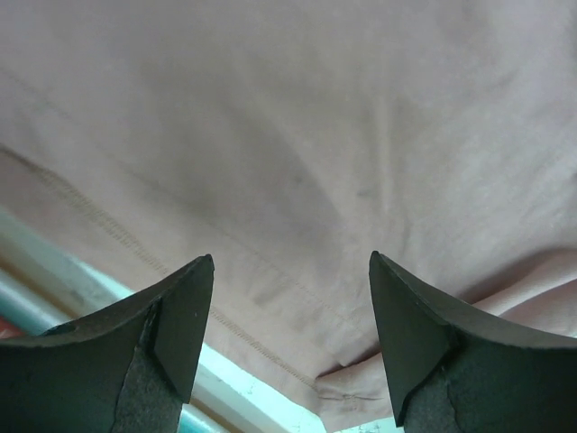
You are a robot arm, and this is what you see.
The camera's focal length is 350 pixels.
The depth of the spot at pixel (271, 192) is 16.8 cm.
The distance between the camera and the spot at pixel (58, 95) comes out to 14.4 cm.
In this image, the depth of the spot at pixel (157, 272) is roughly 19.1 cm.
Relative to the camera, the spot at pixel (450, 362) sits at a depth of 7.3 cm.
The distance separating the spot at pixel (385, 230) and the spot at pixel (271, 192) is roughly 6.1 cm.
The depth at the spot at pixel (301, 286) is 19.6 cm.
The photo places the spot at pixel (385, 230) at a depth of 17.9 cm.
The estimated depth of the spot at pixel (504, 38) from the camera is 13.5 cm.
